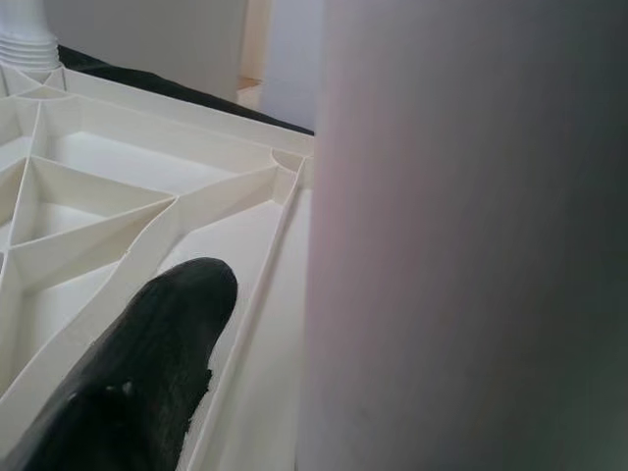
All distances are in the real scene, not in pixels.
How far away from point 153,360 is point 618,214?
0.079 metres

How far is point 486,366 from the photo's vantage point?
77 millimetres

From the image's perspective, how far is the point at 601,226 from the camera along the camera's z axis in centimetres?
6.5

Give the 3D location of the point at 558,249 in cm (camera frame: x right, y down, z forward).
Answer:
(4.2, 0.3, 6.7)

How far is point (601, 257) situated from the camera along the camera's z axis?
0.066m

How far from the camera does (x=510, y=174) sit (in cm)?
6.8

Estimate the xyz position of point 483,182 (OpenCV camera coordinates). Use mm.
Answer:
(30, -9, 71)

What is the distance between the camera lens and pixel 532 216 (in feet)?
0.223

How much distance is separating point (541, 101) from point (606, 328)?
0.041m

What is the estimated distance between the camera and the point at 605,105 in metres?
0.061

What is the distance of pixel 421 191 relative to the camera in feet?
0.274

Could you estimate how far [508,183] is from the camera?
0.225 ft

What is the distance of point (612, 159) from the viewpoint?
0.202 ft

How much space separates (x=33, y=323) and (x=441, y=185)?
0.602ft

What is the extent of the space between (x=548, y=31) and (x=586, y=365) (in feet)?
0.191

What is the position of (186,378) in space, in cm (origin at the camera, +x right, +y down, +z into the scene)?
(-2.2, 2.6, 6.9)

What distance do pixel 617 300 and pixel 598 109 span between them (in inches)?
1.29
